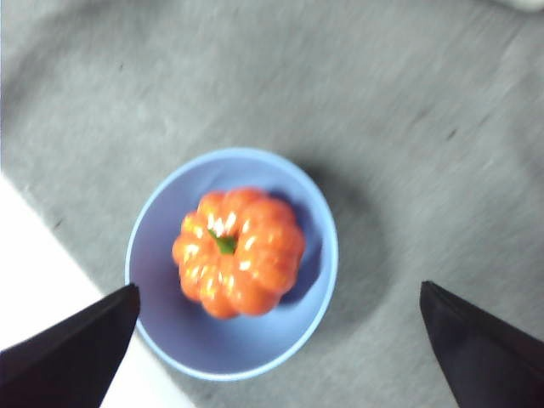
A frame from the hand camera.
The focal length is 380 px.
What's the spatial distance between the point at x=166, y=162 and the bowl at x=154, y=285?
Around 11.5 cm.
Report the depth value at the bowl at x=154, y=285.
Looks like 25.1 cm.
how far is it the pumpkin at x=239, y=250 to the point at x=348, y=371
Around 10.5 cm.
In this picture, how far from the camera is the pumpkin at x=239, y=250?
Depth: 21.9 cm.
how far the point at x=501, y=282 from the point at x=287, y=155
Looks like 16.2 cm.
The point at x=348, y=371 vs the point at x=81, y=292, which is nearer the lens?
Pretty sure it's the point at x=348, y=371.
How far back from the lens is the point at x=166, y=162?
Looks like 32.4 cm.
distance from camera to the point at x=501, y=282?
Its depth is about 22.7 cm.
